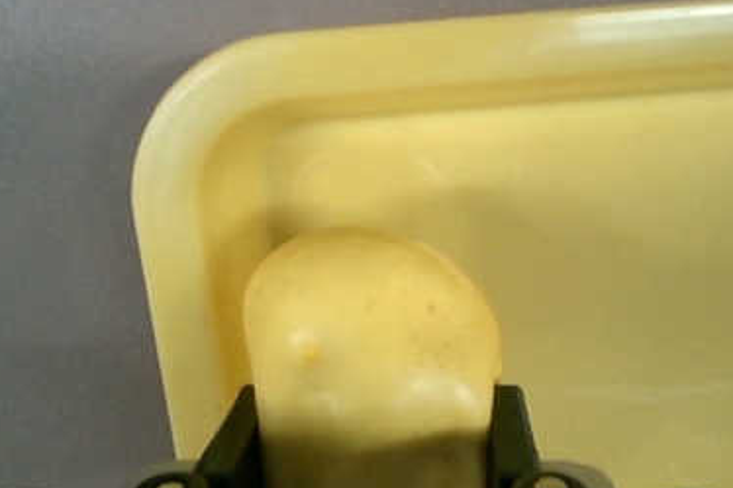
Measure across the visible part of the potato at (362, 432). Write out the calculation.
Real size ≈ 4.2 cm
Opposite edges: (261, 432), (487, 432)
Size in the image = 487 - 261 = 226 px
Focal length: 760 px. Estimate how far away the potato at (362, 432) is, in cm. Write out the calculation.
Distance from the camera = focal length × real size / size in the image = 760 × 4.2 / 226 = 14.1 cm
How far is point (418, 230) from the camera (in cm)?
20.0
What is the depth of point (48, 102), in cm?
19.0
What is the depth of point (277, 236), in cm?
19.7
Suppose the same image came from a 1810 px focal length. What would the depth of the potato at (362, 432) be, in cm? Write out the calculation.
Distance from the camera = focal length × real size / size in the image = 1810 × 4.2 / 226 = 33.6 cm
